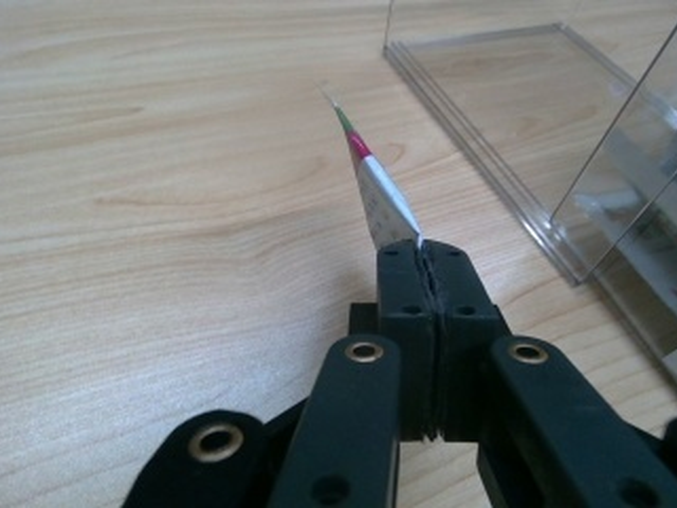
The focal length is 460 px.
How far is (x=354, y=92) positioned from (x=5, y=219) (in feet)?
0.565

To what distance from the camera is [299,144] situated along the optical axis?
0.741 feet

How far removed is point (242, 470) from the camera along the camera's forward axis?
5.3 centimetres

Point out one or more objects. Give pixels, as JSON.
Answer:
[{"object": "clear box", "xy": [601, 157]}]

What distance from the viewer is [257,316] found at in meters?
0.169

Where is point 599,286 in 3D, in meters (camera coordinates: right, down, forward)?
(0.108, 0.014, 0.182)

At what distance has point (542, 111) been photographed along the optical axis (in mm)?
260

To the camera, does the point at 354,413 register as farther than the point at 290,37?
No

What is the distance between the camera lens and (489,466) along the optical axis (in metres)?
0.072

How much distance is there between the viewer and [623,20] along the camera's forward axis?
34.5 centimetres

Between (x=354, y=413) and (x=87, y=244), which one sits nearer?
(x=354, y=413)

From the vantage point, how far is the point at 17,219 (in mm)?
186

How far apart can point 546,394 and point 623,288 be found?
5.44 inches

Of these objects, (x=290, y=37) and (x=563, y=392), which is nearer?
(x=563, y=392)

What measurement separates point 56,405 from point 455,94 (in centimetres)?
23.8

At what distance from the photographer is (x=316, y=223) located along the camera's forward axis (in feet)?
0.647

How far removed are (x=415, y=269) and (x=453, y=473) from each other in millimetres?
81

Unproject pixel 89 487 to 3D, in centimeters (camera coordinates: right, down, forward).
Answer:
(-6.9, 6.6, 13.3)
